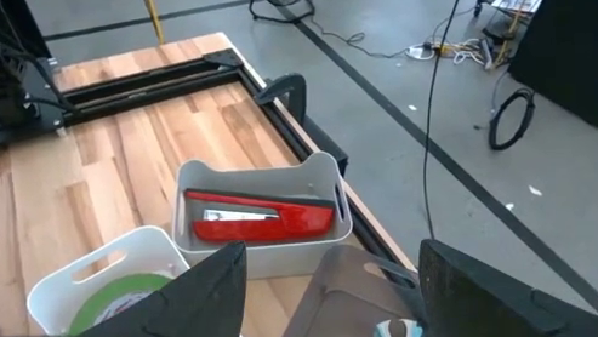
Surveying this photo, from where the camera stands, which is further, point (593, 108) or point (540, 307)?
point (593, 108)

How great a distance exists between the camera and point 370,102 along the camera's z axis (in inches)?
84.00

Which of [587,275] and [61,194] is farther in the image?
[587,275]

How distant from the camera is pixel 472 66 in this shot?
95.61 inches

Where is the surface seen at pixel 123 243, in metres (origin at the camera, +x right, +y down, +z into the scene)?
(-0.184, 0.078, 0.407)

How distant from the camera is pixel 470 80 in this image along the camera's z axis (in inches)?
91.09

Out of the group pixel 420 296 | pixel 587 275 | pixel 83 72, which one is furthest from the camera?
pixel 587 275

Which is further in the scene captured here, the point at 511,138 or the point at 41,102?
the point at 511,138

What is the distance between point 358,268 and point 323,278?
40mm

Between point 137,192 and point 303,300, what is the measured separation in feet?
1.002

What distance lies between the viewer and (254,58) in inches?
94.55

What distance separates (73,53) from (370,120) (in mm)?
1776

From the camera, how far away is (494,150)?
6.246 feet

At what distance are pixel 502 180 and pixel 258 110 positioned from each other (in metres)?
1.480

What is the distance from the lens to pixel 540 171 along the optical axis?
181.6cm

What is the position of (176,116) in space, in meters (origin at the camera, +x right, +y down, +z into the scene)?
(-0.207, -0.086, 0.669)

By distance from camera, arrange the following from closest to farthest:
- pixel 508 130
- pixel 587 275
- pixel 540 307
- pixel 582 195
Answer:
pixel 540 307, pixel 587 275, pixel 582 195, pixel 508 130

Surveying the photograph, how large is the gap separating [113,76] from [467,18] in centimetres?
274.7

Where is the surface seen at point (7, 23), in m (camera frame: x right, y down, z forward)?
(-0.397, -0.198, 0.543)

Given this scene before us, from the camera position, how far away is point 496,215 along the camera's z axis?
1.626 m

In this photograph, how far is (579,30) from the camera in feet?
6.355

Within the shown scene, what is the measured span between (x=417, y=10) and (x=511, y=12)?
637mm

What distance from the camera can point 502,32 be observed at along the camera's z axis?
2.512 meters
